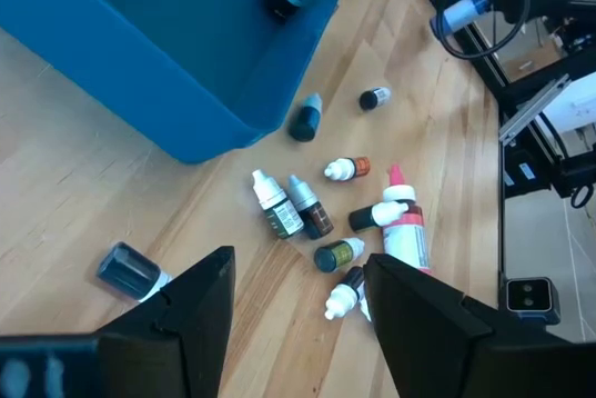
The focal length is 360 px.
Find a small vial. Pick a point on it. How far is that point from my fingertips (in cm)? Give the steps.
Where the fingertips would meet: pixel (304, 264), depth ≈ 11.0 cm
Small vial: pixel (131, 270), depth ≈ 17.0 cm
Ahead = object depth - fingertip depth = 17.0 - 11.0 = 6.0 cm
Right of the fingertips ≈ -7.6 cm
Down from the fingertips ≈ 1.4 cm
Distance = √(ahead² + right² + down²) = √(6.0² + (-7.6)² + 1.4²) = 9.8 cm
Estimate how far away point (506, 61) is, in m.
0.693
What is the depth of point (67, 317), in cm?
16.3
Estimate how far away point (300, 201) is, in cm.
25.8
